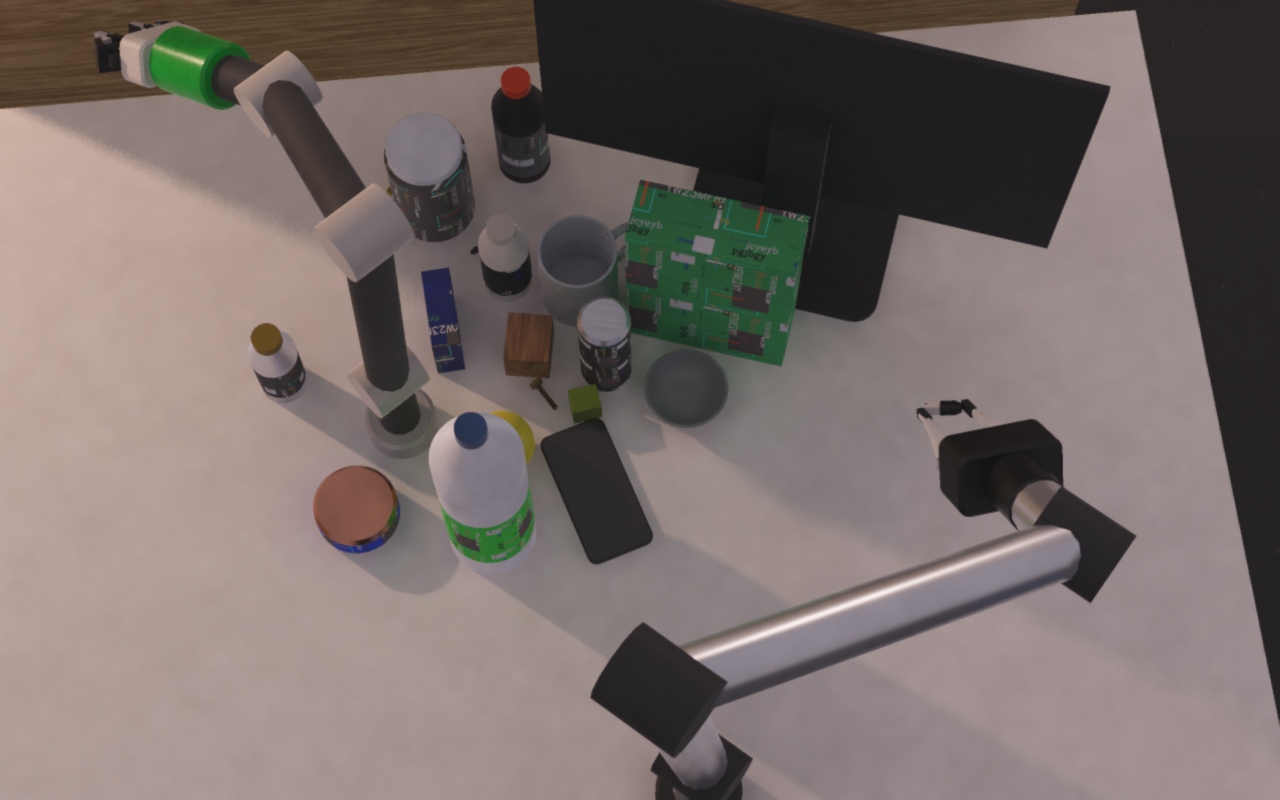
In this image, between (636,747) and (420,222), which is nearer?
(636,747)

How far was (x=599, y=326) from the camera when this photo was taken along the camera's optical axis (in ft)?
7.231

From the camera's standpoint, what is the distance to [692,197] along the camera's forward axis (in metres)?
2.136

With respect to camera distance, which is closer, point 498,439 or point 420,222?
point 498,439

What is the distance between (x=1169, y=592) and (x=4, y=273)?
4.125 feet

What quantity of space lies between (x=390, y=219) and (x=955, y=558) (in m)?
0.520

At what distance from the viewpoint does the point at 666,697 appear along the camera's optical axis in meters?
1.484

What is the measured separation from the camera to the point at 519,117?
228.1cm

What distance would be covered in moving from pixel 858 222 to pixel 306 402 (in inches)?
24.13

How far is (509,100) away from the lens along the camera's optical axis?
89.28 inches

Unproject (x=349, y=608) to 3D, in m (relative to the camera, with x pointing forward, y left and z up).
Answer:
(2.241, 0.291, -0.209)

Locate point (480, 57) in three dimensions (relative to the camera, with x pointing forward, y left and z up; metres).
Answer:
(2.768, 0.198, 0.424)

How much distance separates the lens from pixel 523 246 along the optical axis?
227.5 centimetres

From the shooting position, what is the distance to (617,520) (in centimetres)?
226.5

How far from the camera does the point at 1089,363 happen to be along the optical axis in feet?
7.652

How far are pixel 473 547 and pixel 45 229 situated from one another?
0.616 meters

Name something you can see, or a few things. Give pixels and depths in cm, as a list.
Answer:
- box (443,320): 227.5 cm
- plug (943,407): 199.8 cm

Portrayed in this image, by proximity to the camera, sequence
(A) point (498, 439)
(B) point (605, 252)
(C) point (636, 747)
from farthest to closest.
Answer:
(B) point (605, 252), (C) point (636, 747), (A) point (498, 439)
